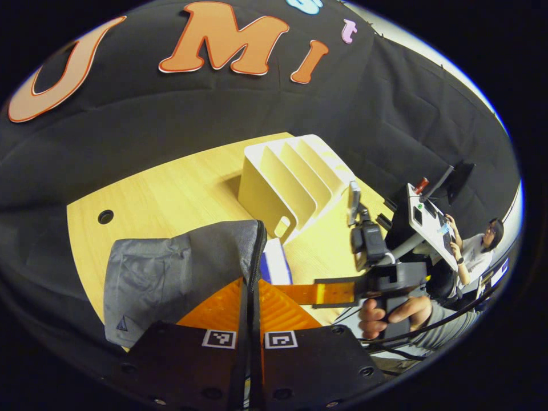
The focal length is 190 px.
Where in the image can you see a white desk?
(431, 222)

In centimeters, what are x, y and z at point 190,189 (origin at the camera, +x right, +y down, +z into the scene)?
(-26.1, -5.8, 52.7)

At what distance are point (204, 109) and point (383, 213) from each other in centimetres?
87.5

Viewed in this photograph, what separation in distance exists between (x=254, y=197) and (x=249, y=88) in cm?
44.2

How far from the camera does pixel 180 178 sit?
0.55 metres

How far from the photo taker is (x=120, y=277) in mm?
258

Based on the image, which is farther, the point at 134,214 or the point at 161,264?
the point at 134,214

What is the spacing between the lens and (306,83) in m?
0.62

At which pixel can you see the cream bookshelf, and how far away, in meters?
(293, 183), 0.440 meters

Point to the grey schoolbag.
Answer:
(168,269)

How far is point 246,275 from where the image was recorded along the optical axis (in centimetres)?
13.4

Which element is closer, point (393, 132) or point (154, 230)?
point (154, 230)

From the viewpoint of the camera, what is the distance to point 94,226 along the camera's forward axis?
0.33 m

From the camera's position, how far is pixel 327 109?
945mm

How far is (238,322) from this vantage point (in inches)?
3.06

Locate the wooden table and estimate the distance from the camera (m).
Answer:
(157, 194), 0.474 m

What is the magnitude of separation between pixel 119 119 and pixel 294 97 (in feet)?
2.29

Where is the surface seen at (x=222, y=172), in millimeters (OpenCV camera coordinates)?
(-181, -137, 626)

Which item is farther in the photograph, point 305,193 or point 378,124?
point 378,124

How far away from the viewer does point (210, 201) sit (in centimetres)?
52.0

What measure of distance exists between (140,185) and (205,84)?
1.364ft

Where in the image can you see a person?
[476, 251]
